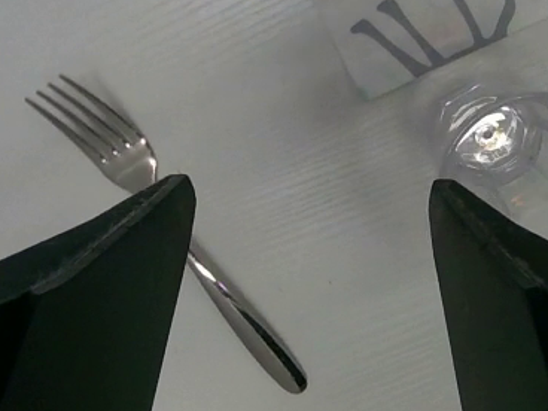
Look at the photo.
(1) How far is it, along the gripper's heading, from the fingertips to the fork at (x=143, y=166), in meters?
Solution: 0.074 meters.
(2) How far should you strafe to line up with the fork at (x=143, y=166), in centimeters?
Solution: Left: 8.2 centimeters.
